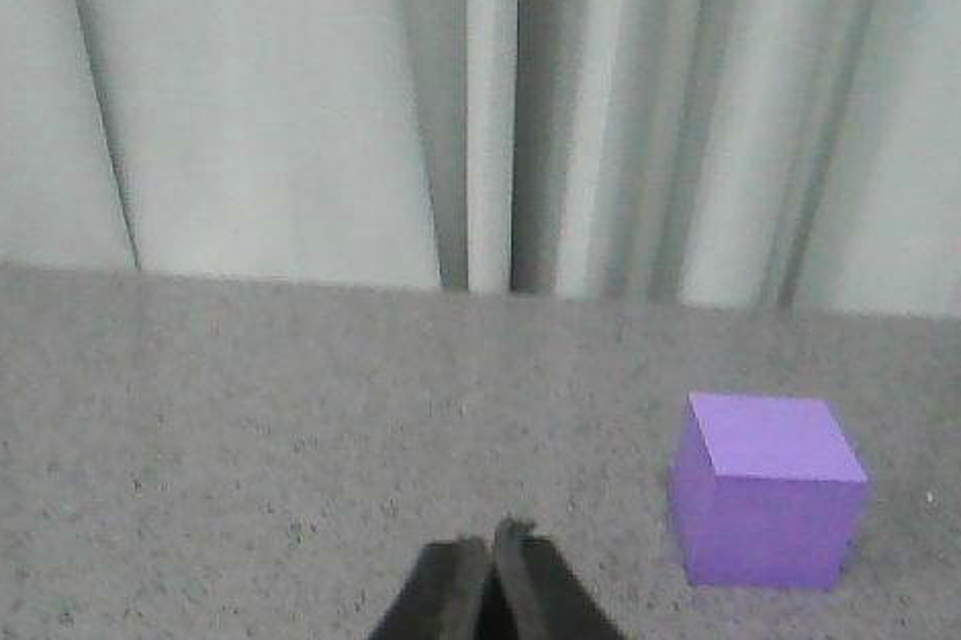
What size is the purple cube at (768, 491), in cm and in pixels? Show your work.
Physical size ~ 8.6 cm
Opposite edges: (671, 486), (865, 496)
Apparent size = sqrt((865 - 671)**2 + (496 - 486)**2) = 194 px
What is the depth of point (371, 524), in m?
0.446
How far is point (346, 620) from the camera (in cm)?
39.6
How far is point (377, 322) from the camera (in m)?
0.605
